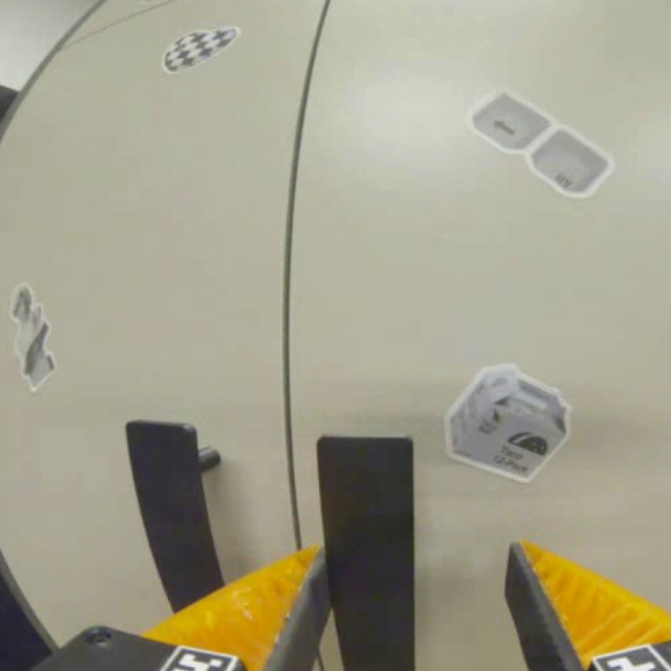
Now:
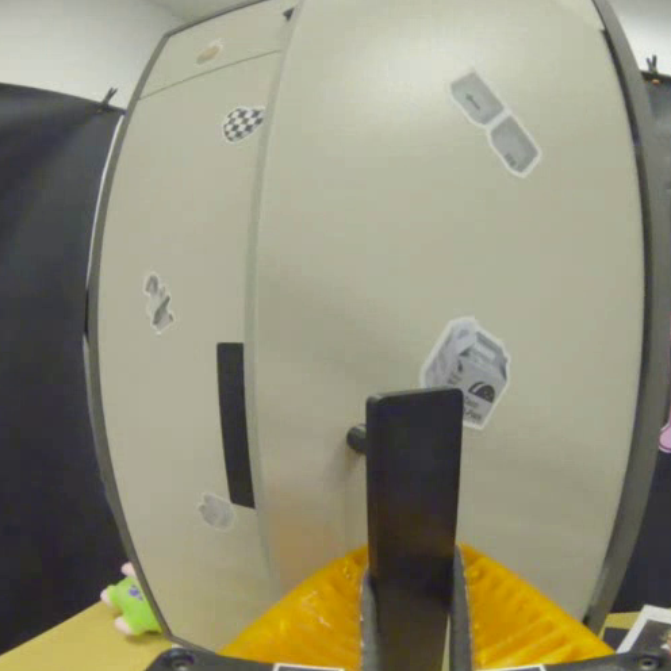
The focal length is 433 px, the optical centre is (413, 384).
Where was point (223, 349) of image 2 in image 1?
[138, 427]
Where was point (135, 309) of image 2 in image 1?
[3, 350]
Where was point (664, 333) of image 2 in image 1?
out of view
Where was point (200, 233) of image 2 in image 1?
[102, 207]
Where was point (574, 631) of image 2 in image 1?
on the gripper
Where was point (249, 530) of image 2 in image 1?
out of view
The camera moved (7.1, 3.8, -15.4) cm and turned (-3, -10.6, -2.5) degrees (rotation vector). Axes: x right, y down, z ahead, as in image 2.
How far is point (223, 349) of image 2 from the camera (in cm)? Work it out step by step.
In image 1: (138, 427)
Lens distortion: too large to triangulate
Depth by eye: about 29.8 cm
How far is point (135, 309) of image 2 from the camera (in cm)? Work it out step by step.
In image 1: (3, 350)
Lens distortion: too large to triangulate
Depth by eye: about 35.1 cm
